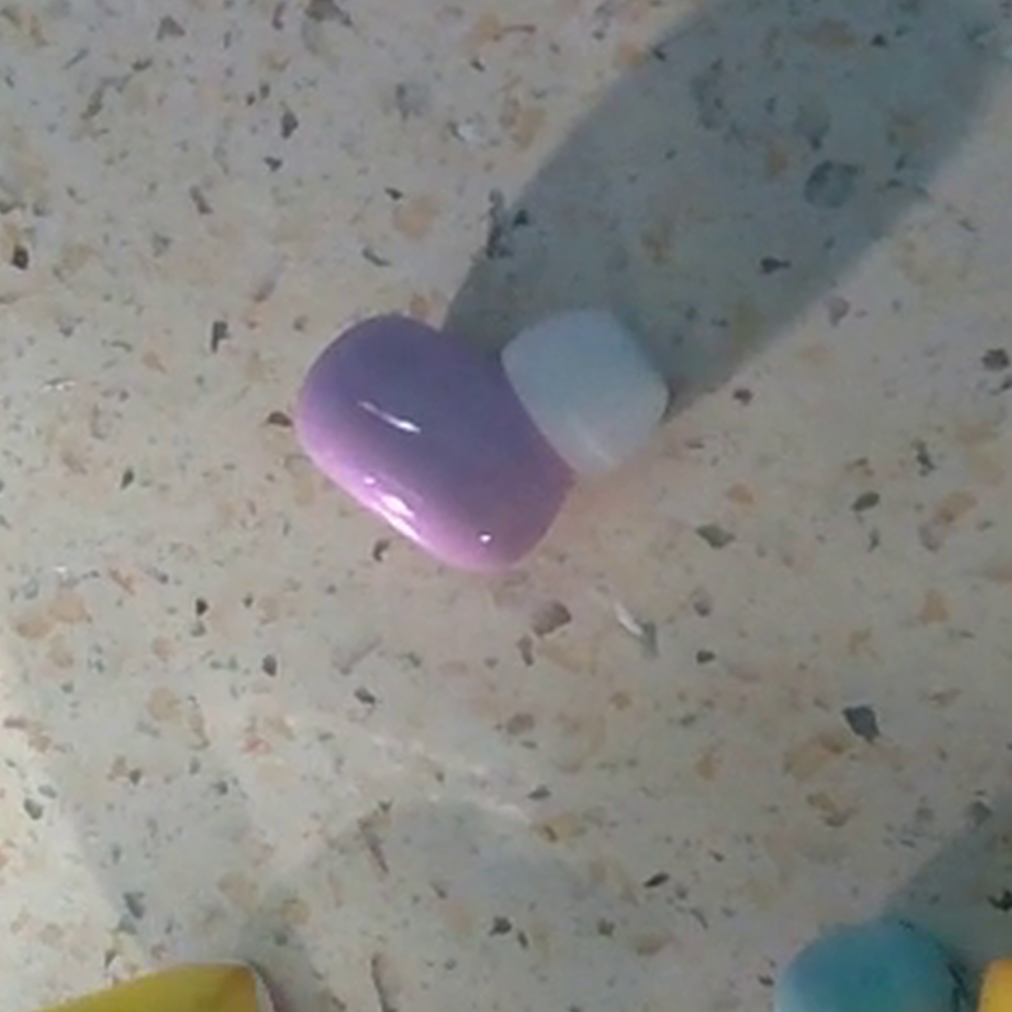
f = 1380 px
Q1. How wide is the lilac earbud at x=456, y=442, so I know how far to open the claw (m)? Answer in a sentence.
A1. The estimated width of the lilac earbud at x=456, y=442 is 0.021 meters.

